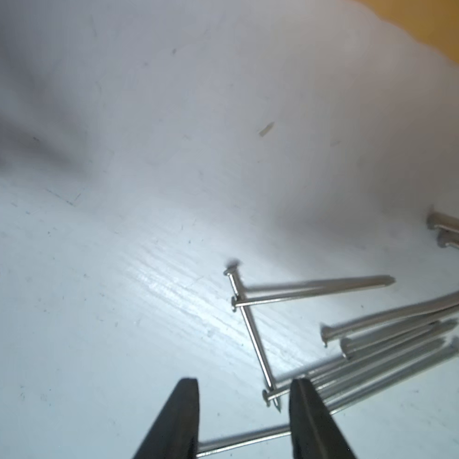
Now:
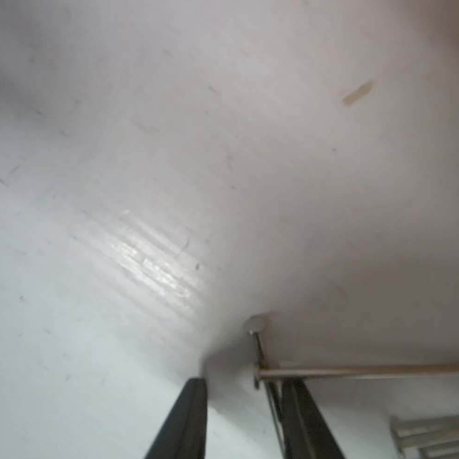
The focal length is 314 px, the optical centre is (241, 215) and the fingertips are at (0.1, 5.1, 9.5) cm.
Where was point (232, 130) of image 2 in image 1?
[199, 159]
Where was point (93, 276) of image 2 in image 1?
[128, 255]
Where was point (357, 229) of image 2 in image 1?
[278, 207]
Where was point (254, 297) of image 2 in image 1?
[225, 256]
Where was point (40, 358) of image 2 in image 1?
[99, 313]
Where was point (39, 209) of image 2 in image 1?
[93, 218]
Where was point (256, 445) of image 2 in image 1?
[240, 349]
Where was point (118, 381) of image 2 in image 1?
[149, 321]
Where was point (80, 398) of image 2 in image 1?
[126, 336]
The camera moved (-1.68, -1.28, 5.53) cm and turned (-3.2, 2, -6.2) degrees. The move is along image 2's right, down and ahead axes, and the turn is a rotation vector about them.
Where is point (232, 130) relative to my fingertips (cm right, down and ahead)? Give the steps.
In image 1: (199, 159)
Lens distortion: small
With the camera's turn undone = (199, 159) rotated by (3.2, -2, 6.2) degrees = (195, 136)
Parallax in x = 195 - 232 = -37 px
Pixels from centre = 195 - 241 = -46 px
Depth = (focal length * move right - pixels from centre * move ahead) / parallax = (314 * (-1.68) - (-46) * 5.53) / (-37) = (-527.52 - (-254.38)) / (-37) = -273.14 / (-37) = 7.4 cm
Right of the camera = (x - centre x) * depth / focal length = (232 - 241) * 7.4 / 314 = -0.2 cm
Down from the camera = (y - centre y) * depth / focal length = (130 - 215) * 7.4 / 314 = -2.0 cm
From the fingertips = (right, down, depth) - fingertips = (-0.2, -2.0, 7.4) - (0.1, 5.1, 9.5) = (-0.3, -7.1, -2.1) cm
Between the fingers? no
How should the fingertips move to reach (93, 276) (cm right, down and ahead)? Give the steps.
In image 1: (128, 255)
Lens distortion: small
With the camera's turn undone = (128, 255) rotated by (3.2, -2, 6.2) degrees = (113, 225)
Parallax in y = 225 - 276 = -51 px
Pixels from centre = 225 - 215 = 10 px
Depth = (focal length * move down - pixels from centre * move ahead) / parallax = (314 * (-1.28) - 10 * 5.53) / (-51) = (-401.92 - 55.3) / (-51) = -457.22 / (-51) = 9.0 cm
Right of the camera = (x - centre x) * depth / focal length = (93 - 241) * 9.0 / 314 = -4.2 cm
Down from the camera = (y - centre y) * depth / focal length = (276 - 215) * 9.0 / 314 = 1.7 cm
From the fingertips = (right, down, depth) - fingertips = (-4.2, 1.7, 9.0) - (0.1, 5.1, 9.5) = (-4.3, -3.4, -0.5) cm
Between the fingers? no
